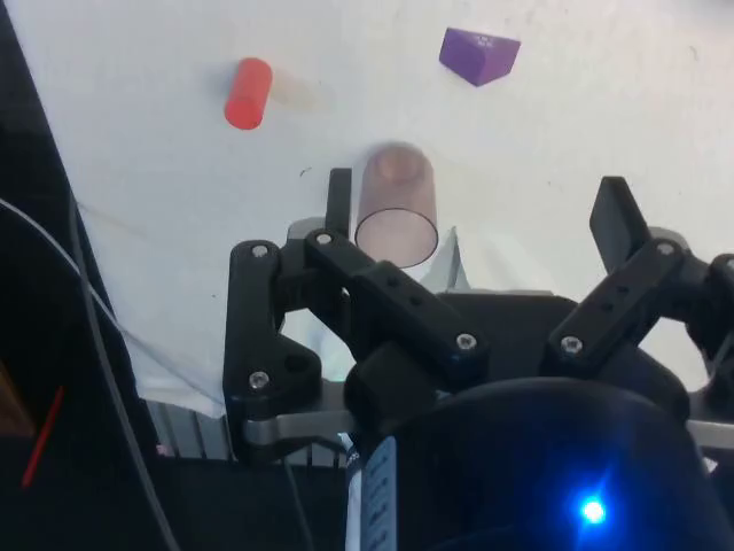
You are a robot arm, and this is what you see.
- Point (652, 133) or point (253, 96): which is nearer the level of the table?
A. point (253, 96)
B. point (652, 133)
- B
